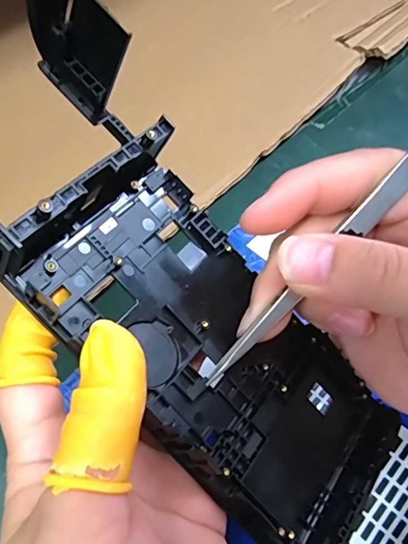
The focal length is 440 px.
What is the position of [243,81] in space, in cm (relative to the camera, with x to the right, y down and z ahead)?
(2.6, -14.7, 38.1)

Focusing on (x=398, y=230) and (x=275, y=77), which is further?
(x=275, y=77)

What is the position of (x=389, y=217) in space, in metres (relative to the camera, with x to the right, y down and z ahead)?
(0.057, -0.015, 0.152)

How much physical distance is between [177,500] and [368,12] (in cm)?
45.2

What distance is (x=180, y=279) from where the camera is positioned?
15.8cm

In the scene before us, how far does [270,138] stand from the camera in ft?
1.12

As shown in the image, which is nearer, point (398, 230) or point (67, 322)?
point (67, 322)

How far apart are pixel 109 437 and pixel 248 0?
43.7 cm

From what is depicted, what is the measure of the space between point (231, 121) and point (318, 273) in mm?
248

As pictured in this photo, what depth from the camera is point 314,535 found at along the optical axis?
0.15m

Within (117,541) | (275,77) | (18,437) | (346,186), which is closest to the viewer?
(117,541)

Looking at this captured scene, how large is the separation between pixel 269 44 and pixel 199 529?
1.261ft

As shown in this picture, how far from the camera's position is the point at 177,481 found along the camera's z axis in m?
0.14

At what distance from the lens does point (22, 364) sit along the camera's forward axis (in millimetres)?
123

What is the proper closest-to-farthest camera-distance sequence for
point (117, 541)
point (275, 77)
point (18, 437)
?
point (117, 541), point (18, 437), point (275, 77)

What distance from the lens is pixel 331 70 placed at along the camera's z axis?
0.38m

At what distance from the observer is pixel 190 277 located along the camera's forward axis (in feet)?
0.53

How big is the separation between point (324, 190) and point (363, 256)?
0.02 metres

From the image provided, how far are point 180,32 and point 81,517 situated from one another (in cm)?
40.7

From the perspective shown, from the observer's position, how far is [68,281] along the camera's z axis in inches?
5.34

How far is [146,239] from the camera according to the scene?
0.16m

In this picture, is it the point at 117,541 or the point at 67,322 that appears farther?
the point at 67,322

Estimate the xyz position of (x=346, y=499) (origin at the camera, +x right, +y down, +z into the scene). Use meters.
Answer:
(0.049, 0.081, 0.153)
